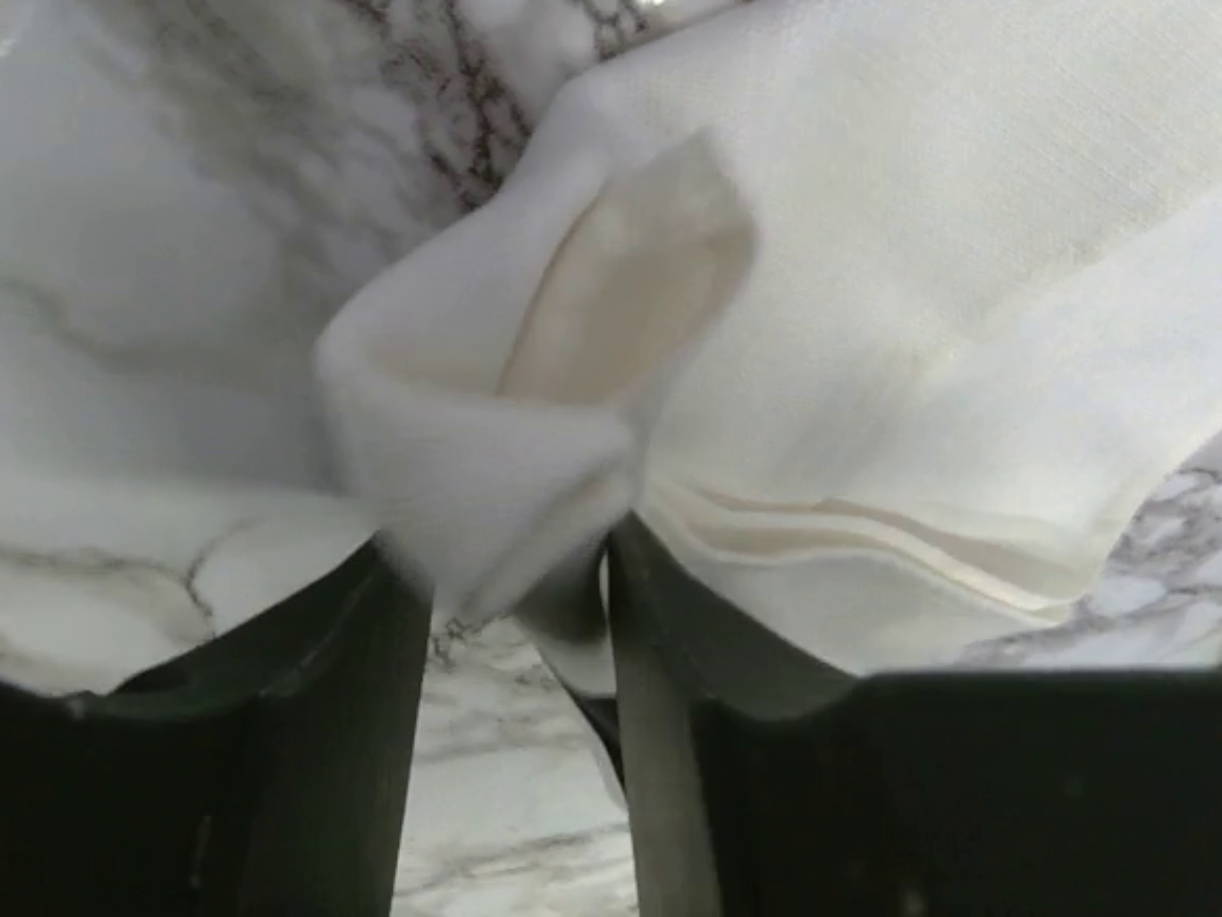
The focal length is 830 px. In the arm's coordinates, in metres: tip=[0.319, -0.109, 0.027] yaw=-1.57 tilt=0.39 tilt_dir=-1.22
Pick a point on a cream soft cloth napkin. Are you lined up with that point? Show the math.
Cream soft cloth napkin: pixel (836, 284)
Where the gripper would land: (519, 526)
Offset right in the image ≈ 0.065 m
Offset up in the image ≈ 0.032 m
Image right, in the arm's axes = (cos(yaw), sin(yaw)) = (cos(-1.57), sin(-1.57)) = (0.001, -1.000)
Image up, in the arm's axes = (-sin(yaw), cos(yaw)) = (1.000, 0.001)
Move = offset right * image right + offset up * image up = 0.065 * (0.001, -1.000) + 0.032 * (1.000, 0.001) = (0.032, -0.065) m
New position = tip + move = (0.319, -0.109) + (0.032, -0.065) = (0.351, -0.174) m
Distance to move = sqrt(0.032^2 + (-0.065)^2) = 0.072 m
Lined up (within 0.02 m)? 0.072 >= 0.02, so no
